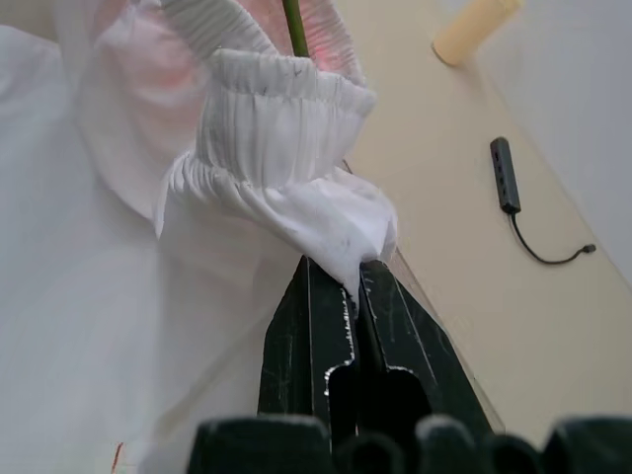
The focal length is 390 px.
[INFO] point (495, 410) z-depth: 34.5 cm
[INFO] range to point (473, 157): 52.3 cm
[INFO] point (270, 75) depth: 7.4 cm
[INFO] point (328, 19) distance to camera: 10.5 cm
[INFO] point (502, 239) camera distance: 46.7 cm
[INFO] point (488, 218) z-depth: 47.2 cm
